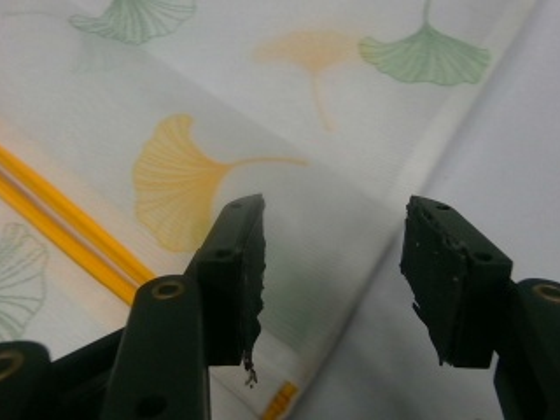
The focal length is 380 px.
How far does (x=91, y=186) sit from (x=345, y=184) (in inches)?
3.66

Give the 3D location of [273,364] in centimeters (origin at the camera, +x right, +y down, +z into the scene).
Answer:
(-0.2, 4.8, 11.7)

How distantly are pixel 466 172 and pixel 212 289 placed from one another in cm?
11.9

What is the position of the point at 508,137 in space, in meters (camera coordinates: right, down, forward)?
(0.097, -0.031, 0.156)

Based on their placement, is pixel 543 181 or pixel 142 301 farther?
pixel 543 181

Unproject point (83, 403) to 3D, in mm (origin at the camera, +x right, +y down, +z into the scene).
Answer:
(-32, 31, 63)

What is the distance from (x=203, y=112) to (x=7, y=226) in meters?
0.080

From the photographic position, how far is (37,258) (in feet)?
0.422

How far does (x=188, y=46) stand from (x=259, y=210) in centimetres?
11.1

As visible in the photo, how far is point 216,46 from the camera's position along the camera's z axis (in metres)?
0.172

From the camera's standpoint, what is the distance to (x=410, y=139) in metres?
0.153

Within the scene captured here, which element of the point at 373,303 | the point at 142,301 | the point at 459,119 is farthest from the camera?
the point at 459,119

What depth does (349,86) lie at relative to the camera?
0.537 feet

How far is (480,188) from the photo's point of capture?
145 mm

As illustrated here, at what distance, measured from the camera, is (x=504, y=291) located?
0.227 ft

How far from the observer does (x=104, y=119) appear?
15.3 centimetres

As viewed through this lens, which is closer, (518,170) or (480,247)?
(480,247)

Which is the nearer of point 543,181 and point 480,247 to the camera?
point 480,247

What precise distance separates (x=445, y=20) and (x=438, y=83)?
0.042 metres

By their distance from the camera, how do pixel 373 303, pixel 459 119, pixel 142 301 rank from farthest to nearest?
pixel 459 119 → pixel 373 303 → pixel 142 301

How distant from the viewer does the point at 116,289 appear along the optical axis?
0.125 m

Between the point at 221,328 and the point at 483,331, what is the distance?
0.168 ft

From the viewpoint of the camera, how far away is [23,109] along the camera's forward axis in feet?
0.504
